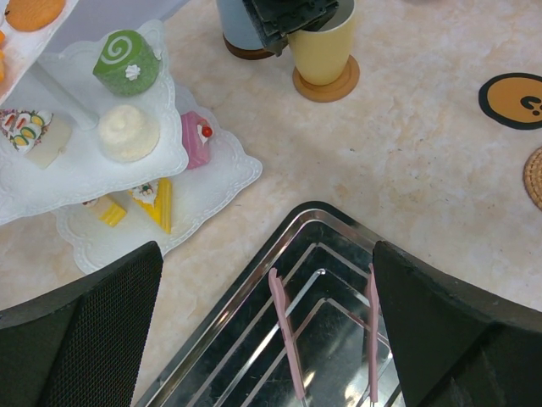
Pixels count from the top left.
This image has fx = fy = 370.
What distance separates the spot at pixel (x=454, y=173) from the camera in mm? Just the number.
422
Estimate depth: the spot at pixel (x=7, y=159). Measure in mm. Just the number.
349
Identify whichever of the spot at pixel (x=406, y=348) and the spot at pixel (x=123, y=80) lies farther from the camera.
spot at pixel (x=123, y=80)
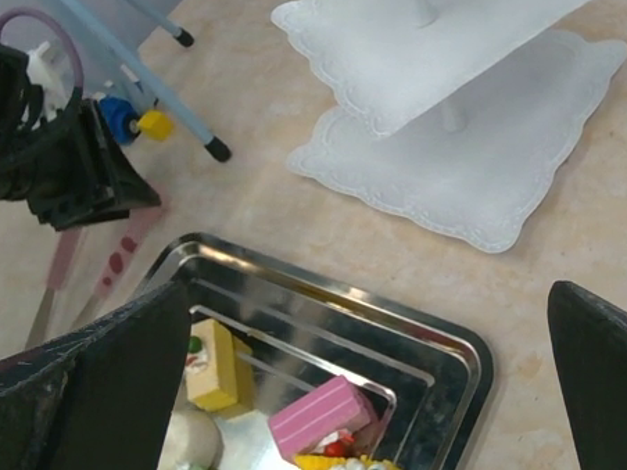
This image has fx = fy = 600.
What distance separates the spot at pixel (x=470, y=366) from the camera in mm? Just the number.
427
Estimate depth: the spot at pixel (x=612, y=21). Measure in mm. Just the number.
555
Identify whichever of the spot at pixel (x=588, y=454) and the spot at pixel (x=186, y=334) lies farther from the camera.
spot at pixel (x=186, y=334)
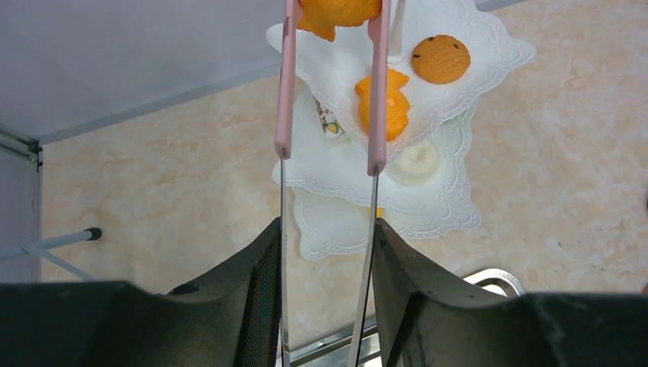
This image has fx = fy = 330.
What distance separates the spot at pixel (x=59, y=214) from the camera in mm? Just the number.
521
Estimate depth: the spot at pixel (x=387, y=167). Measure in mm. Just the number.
345
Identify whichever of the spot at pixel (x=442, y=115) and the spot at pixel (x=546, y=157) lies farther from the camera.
spot at pixel (x=546, y=157)
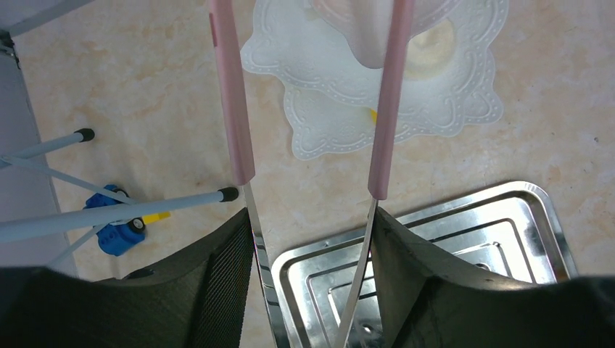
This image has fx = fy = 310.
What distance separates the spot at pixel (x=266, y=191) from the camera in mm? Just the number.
423
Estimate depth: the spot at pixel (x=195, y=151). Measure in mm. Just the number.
441
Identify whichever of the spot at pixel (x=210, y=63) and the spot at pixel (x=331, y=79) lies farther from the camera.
spot at pixel (x=210, y=63)
